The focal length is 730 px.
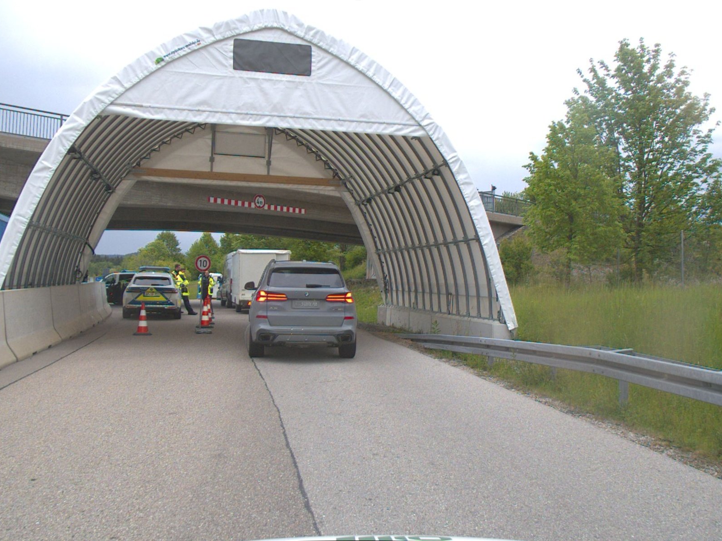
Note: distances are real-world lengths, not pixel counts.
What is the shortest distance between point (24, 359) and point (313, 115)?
7.12 m

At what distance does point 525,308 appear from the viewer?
17.1 metres

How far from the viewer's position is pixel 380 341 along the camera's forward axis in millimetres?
17560

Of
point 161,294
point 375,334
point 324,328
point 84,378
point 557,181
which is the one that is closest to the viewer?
point 84,378

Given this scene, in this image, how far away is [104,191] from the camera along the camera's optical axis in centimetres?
2221

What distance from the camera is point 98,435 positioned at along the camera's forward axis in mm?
6834

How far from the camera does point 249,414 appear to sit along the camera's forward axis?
7938 millimetres

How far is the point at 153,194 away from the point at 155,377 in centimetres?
2516

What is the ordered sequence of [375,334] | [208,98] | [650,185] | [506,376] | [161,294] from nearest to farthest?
[506,376] → [208,98] → [375,334] → [161,294] → [650,185]

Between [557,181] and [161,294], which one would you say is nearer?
[161,294]

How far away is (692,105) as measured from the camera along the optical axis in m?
30.4

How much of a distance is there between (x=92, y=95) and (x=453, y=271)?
9.61 metres

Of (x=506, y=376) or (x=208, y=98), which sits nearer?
(x=506, y=376)

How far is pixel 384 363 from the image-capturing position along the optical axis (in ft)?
42.5

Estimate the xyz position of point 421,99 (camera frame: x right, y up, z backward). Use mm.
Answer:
(1297, 3510, -15659)

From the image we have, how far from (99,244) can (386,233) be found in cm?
938

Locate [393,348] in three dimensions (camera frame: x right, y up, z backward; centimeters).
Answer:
(71, -161, -1575)

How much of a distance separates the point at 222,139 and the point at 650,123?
54.8ft

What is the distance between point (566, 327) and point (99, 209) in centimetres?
1515

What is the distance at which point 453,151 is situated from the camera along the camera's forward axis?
51.6ft

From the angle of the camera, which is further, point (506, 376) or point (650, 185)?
point (650, 185)

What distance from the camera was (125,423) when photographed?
294 inches

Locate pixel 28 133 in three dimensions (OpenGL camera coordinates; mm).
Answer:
(-13322, 5232, -29025)
